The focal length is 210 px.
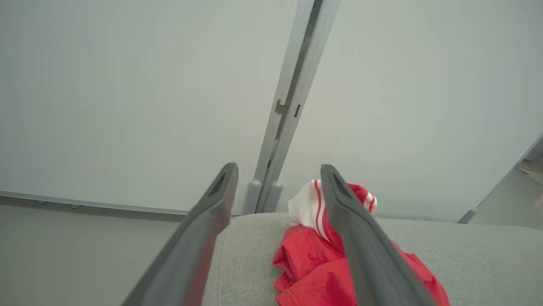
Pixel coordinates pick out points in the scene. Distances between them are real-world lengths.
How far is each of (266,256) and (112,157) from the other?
0.510 metres

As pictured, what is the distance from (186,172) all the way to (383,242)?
617mm

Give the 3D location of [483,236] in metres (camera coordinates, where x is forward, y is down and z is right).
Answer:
(0.467, 0.199, 0.500)

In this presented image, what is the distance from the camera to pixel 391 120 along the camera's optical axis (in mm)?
614

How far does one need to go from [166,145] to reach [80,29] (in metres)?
0.304

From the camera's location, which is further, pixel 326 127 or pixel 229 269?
pixel 326 127

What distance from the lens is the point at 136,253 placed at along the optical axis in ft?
1.960

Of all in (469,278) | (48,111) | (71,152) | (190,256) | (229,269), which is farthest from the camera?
(71,152)

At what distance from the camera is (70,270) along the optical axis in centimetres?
51.4

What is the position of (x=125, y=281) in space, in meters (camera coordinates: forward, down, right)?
(0.530, 0.338, -0.382)

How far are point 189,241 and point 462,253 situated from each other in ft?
1.798

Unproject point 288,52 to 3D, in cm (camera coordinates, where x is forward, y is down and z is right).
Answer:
(49.4, -23.7, 4.0)

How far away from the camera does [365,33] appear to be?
491mm

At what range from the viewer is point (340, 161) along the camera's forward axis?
665 millimetres

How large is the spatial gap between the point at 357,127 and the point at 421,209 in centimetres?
52.0

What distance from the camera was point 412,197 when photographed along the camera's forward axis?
790 mm

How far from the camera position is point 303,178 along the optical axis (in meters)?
0.680

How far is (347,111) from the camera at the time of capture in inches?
22.97

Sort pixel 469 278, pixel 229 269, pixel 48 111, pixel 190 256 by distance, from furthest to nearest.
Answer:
pixel 48 111 → pixel 469 278 → pixel 229 269 → pixel 190 256

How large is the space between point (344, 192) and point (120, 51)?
0.557m

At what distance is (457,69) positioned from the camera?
56.1 centimetres

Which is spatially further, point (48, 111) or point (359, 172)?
point (359, 172)
